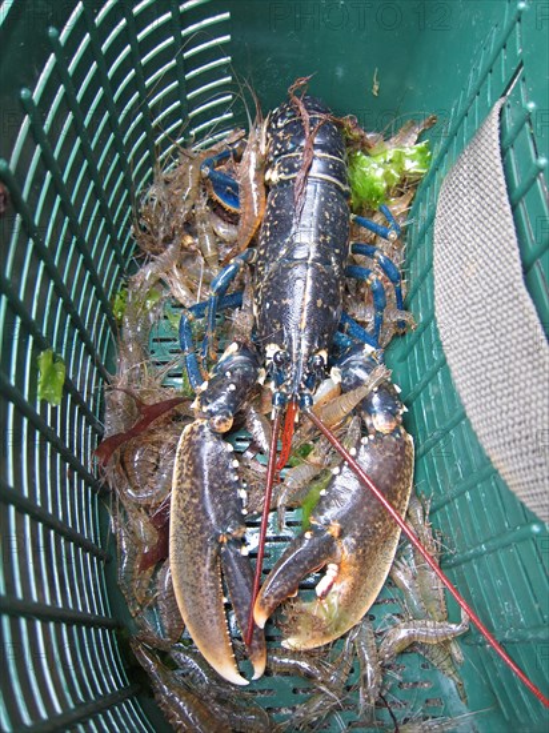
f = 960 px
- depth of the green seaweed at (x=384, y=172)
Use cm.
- 68.1 cm
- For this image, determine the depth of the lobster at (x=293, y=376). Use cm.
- 60.6 cm
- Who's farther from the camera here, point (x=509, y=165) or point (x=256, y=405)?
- Point (x=256, y=405)
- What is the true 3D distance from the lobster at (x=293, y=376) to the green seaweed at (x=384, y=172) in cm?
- 17.5 cm
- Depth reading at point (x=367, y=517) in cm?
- 56.7 cm
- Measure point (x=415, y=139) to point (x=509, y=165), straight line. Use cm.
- 17.1 cm
